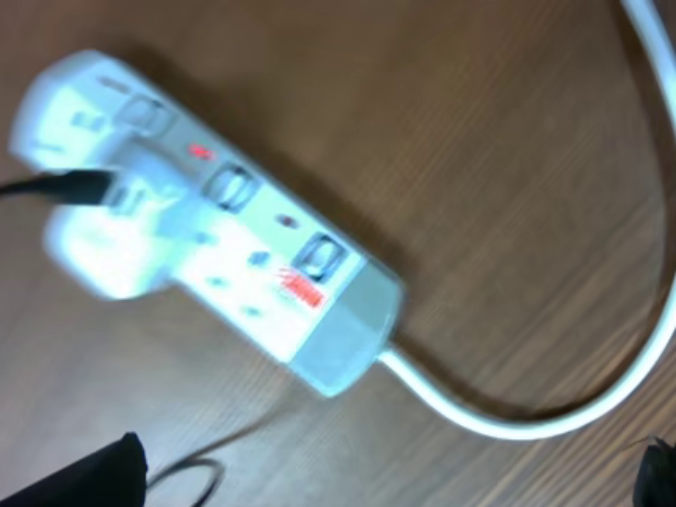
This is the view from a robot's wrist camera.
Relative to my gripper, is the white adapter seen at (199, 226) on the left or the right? Left.
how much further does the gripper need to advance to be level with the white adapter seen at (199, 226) 15.6 cm in the pointing direction.
